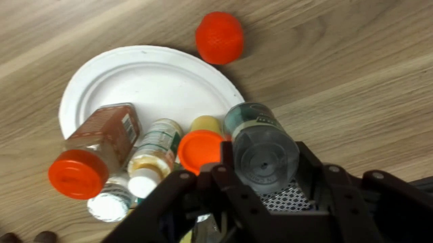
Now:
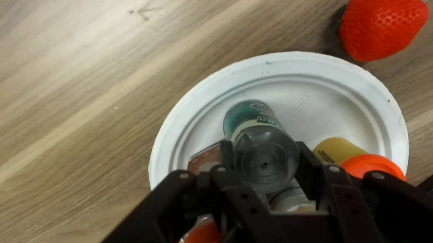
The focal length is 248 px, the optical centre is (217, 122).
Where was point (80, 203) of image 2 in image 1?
[11, 133]
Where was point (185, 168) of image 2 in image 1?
[92, 119]
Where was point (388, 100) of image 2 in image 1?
[234, 95]
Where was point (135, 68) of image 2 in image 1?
[51, 36]
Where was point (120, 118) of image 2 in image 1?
[41, 73]
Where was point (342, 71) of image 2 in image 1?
[199, 67]
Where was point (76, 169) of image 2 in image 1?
[7, 106]
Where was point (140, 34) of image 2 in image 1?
[54, 10]
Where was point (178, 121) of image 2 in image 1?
[80, 83]
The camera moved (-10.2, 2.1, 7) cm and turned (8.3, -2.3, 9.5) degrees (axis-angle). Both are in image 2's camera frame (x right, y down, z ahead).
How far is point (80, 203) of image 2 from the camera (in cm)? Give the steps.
Same point in image 1: (11, 133)
Lens distortion: small
With the camera's turn undone = (11, 133) rotated by (-8.3, 2.3, -9.5) degrees = (30, 202)
Shift in x = 30 - 80 = -50 px
Pixels from centre = 30 - 217 = -187 px
Depth = (focal length × move right - pixels from centre × move ahead) / shift = (248 × (-10.2) - (-187) × 7) / (-50) = (-2529.6 - (-1309)) / (-50) = -1220.6 / (-50) = 24.4 cm
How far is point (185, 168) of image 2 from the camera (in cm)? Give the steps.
Same point in image 1: (92, 119)
Lens distortion: small
With the camera's turn undone = (92, 119) rotated by (-8.3, 2.3, -9.5) degrees = (107, 175)
Shift in x = 107 - 185 = -78 px
Pixels from centre = 107 - 217 = -110 px
Depth = (focal length × move right - pixels from centre × move ahead) / shift = (248 × (-10.2) - (-110) × 7) / (-78) = (-2529.6 - (-770)) / (-78) = -1759.6 / (-78) = 22.6 cm
